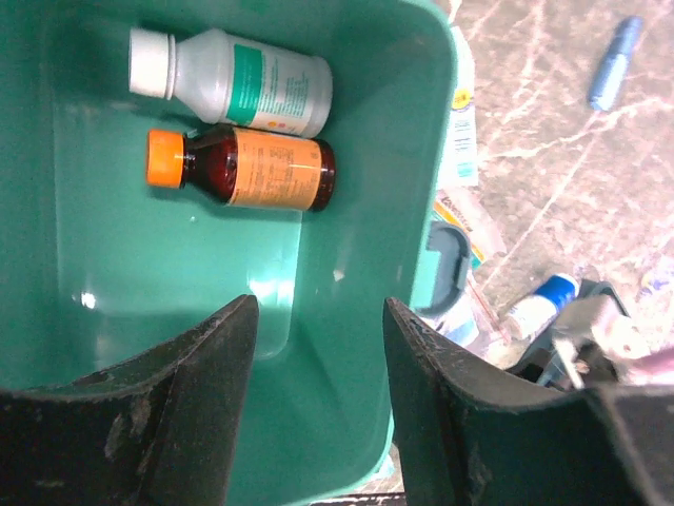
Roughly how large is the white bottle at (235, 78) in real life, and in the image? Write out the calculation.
Physical size ≈ 9.9 cm
Edges: (130, 63), (331, 93)
Size in the image = sqrt((331 - 130)^2 + (93 - 63)^2) = 203 px
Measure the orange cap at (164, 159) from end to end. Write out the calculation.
Physical size ≈ 2.7 cm
Edges: (163, 185), (166, 130)
Size in the image = sqrt((166 - 163)^2 + (185 - 130)^2) = 55 px
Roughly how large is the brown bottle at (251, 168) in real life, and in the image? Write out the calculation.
Physical size ≈ 10.0 cm
Edges: (148, 152), (334, 182)
Size in the image = sqrt((334 - 148)^2 + (182 - 152)^2) = 188 px
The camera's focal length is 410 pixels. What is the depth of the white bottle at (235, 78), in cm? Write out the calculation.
Depth = focal length * physical size / size in the image = 410 * 9.9 / 203 = 20.0 cm
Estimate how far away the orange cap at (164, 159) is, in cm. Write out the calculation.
Depth = focal length * physical size / size in the image = 410 * 2.7 / 55 = 20.1 cm
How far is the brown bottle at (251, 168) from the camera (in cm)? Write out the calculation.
Depth = focal length * physical size / size in the image = 410 * 10.0 / 188 = 21.8 cm
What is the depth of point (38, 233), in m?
0.207
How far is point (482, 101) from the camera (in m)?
0.332
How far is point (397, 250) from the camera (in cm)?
19.3
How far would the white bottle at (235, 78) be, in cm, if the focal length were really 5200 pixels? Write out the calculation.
Depth = focal length * physical size / size in the image = 5200 * 9.9 / 203 = 253.6 cm
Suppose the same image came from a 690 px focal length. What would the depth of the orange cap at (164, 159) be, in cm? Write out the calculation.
Depth = focal length * physical size / size in the image = 690 * 2.7 / 55 = 33.9 cm
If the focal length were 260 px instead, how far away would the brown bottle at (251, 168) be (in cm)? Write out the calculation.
Depth = focal length * physical size / size in the image = 260 * 10.0 / 188 = 13.8 cm
